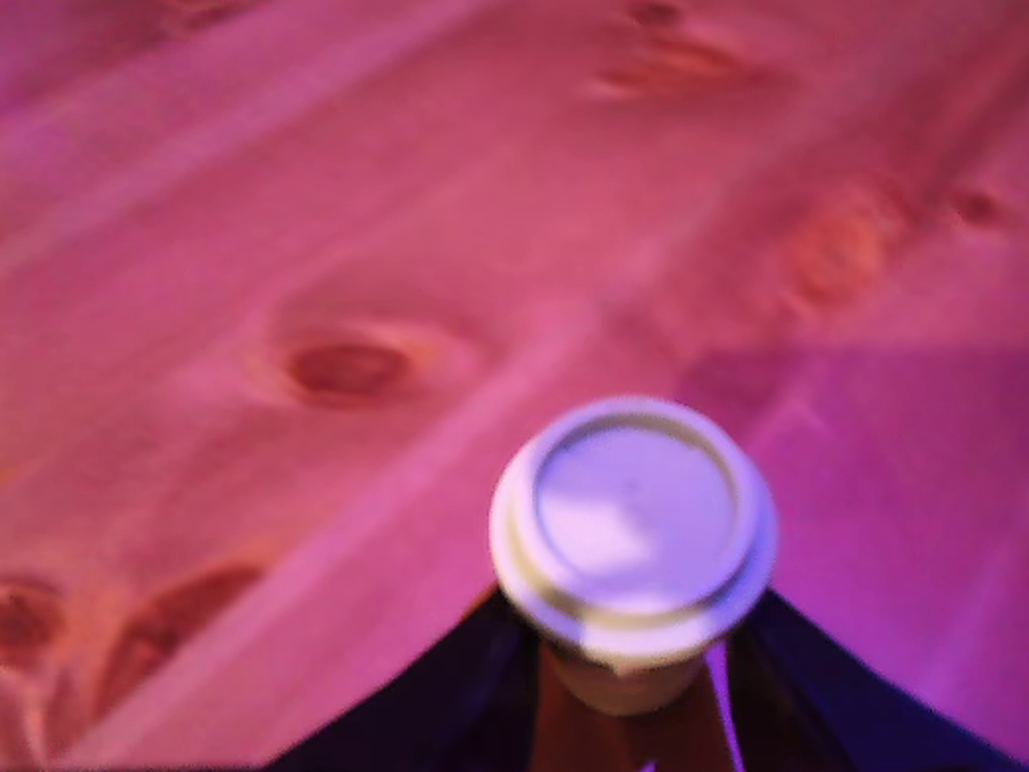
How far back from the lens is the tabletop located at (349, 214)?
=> 199 millimetres
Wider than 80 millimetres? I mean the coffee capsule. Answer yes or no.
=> no
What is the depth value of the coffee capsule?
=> 110 millimetres
